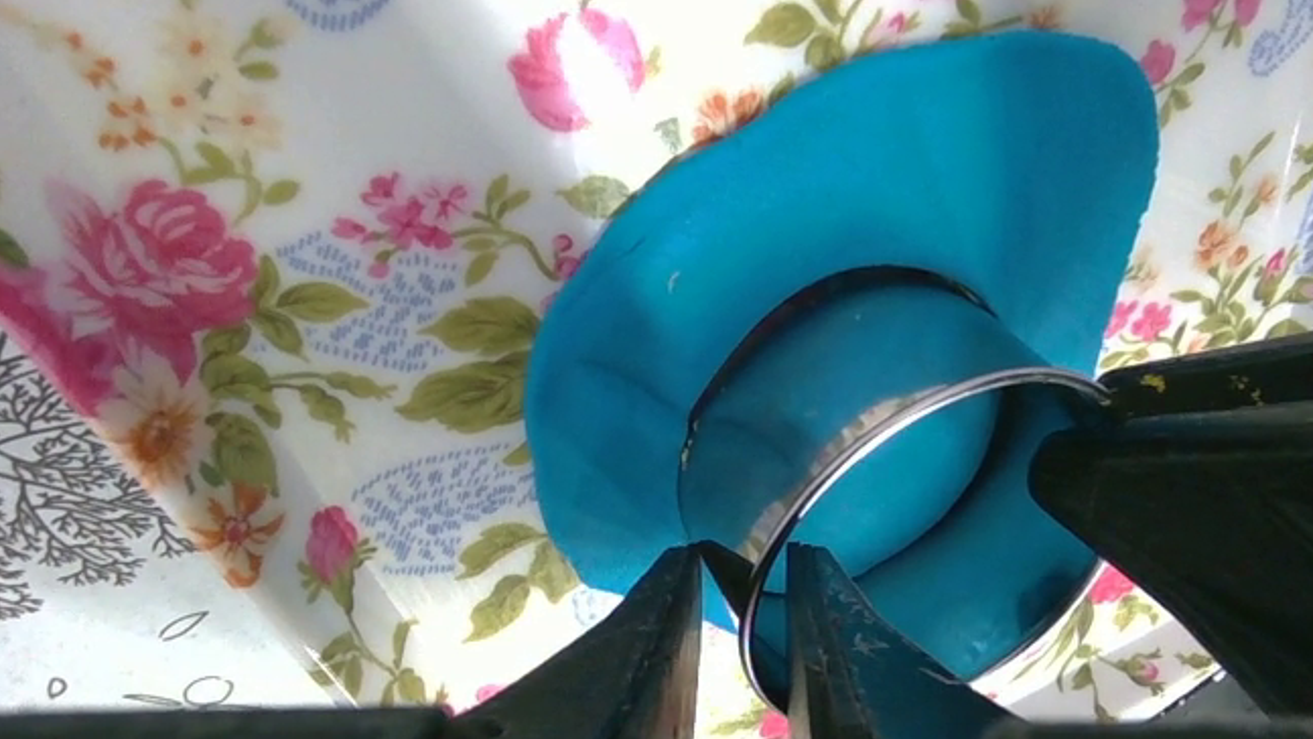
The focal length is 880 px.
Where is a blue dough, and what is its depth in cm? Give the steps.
Pixel: (952, 161)
Edge pixels: (526, 427), (1155, 128)
Apparent size = sqrt((1155 - 526)^2 + (427 - 128)^2) = 696 px
Physical size: about 11.2 cm
Depth = focal length * physical size / apparent size = 880 * 11.2 / 696 = 14.2 cm
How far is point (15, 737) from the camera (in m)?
0.03
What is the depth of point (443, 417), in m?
0.12
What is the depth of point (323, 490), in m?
0.12
